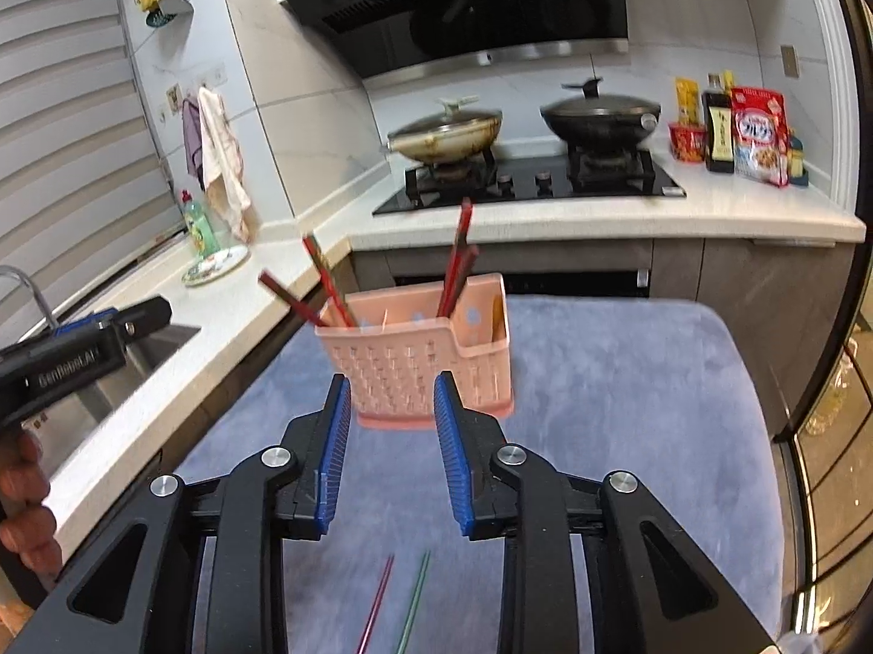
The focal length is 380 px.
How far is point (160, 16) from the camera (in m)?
0.628
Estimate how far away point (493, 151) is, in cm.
116.5
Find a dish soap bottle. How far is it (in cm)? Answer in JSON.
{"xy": [206, 243], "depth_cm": 104.7}
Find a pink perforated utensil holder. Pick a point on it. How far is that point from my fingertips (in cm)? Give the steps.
Where the fingertips would meet: pixel (395, 396), depth ~ 12.9 cm
Pink perforated utensil holder: pixel (401, 346), depth ~ 35.2 cm
Forward = object depth - fingertip depth = 35.2 - 12.9 = 22.3 cm
Right of the fingertips ~ 0.8 cm
Down from the fingertips ~ 1.4 cm
Distance = sqrt(forward**2 + right**2 + down**2) = sqrt(22.3**2 + 0.8**2 + 1.4**2) = 22.4 cm
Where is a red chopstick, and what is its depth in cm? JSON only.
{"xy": [266, 278], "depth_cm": 33.4}
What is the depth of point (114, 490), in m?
0.355
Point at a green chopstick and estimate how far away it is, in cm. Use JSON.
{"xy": [424, 564], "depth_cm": 26.6}
